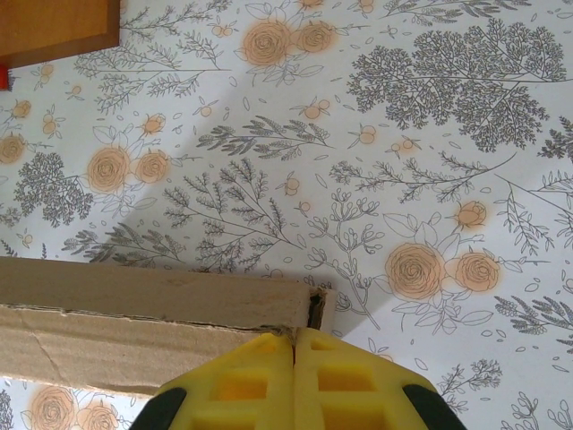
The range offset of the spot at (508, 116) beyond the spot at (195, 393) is 19 cm.
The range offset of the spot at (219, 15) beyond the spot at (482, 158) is 6 cm.
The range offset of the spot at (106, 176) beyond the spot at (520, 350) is 7 cm.
